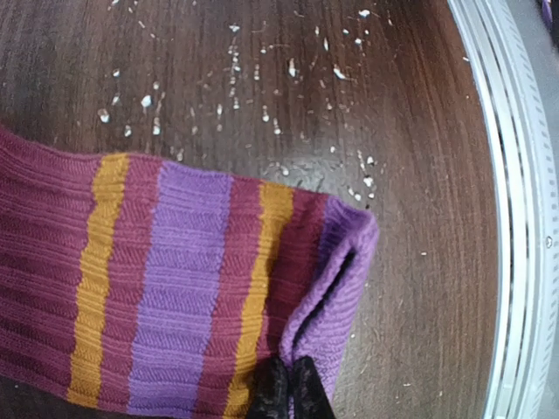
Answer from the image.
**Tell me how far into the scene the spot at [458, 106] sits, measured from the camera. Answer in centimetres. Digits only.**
14.1

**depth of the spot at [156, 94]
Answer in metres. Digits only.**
0.086

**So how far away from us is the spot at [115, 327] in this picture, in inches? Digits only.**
2.9

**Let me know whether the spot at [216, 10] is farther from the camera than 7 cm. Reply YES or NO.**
YES

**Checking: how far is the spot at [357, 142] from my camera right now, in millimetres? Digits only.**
113

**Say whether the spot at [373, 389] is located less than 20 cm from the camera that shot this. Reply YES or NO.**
YES

